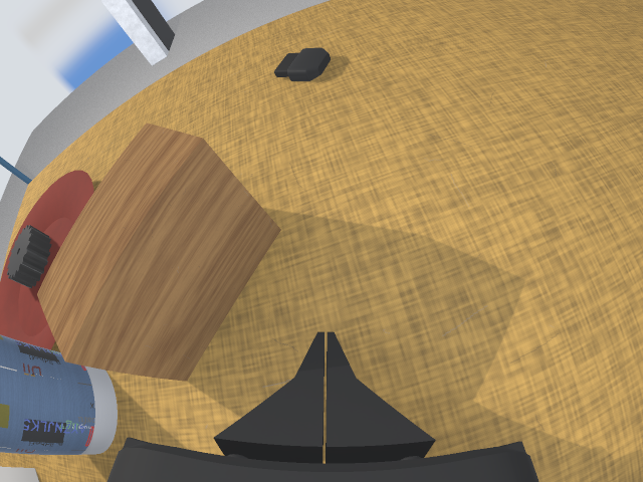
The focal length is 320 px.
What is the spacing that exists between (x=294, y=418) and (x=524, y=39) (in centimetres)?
24.5

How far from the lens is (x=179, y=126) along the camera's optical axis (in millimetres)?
208

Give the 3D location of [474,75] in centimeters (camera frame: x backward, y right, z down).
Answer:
(-15.0, 8.7, -9.4)

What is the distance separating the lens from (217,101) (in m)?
0.205

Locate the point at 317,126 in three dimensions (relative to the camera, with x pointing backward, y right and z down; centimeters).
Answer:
(-16.3, -0.2, -6.2)

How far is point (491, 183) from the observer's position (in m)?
0.121

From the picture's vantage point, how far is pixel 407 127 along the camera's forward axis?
0.479 ft

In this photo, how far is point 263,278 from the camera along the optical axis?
13.3 centimetres

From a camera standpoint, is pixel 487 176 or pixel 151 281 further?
pixel 487 176

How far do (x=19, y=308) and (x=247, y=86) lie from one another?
276 mm

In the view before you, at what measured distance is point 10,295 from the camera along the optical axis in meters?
0.193

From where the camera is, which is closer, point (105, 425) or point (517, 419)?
point (517, 419)

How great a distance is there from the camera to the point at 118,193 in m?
0.091

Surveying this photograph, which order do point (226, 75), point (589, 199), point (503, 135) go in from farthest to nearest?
point (226, 75) → point (503, 135) → point (589, 199)

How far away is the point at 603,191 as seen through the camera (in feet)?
0.335

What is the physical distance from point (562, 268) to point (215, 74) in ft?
0.875

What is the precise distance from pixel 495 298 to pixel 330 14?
253mm
